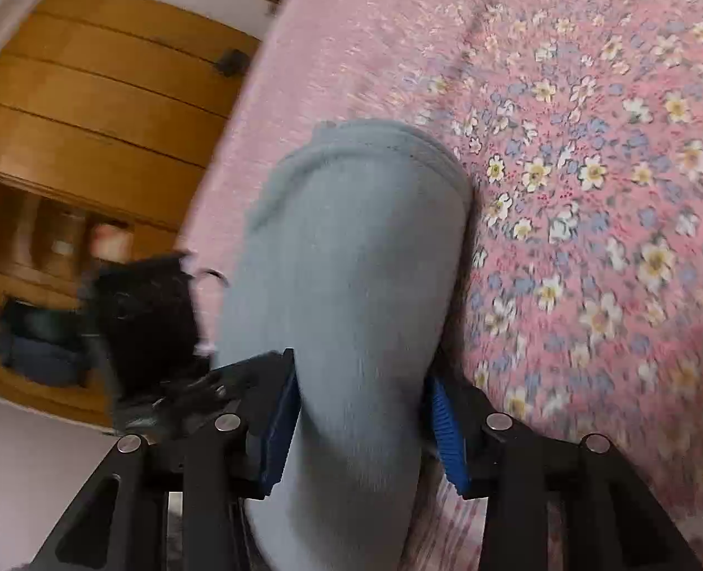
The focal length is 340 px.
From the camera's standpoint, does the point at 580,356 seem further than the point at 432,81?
No

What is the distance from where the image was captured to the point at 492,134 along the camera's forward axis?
4.50 inches

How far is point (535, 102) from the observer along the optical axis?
98mm

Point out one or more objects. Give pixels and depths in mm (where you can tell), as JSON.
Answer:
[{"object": "bedspread", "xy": [614, 147], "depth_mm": 73}, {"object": "wooden wardrobe", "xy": [88, 119]}, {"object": "pants", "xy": [349, 257], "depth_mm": 103}]

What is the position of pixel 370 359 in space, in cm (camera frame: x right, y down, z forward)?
(0.5, 2.2, 9.8)

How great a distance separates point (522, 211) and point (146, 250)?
6.889ft

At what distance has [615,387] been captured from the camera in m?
0.066

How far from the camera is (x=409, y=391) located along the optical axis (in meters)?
0.101

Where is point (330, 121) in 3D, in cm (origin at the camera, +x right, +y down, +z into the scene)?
(-1.7, -12.6, 24.3)

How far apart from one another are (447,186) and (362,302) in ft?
0.155

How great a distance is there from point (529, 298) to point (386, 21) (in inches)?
9.24

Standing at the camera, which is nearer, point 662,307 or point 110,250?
point 662,307

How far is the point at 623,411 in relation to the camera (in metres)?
0.062

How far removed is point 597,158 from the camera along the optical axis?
0.078 meters

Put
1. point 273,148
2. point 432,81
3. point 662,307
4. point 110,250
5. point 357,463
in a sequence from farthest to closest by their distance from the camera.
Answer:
1. point 110,250
2. point 273,148
3. point 432,81
4. point 357,463
5. point 662,307

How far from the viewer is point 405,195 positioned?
101 mm

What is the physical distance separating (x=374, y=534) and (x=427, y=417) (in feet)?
0.151

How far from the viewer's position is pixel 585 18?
3.00 inches
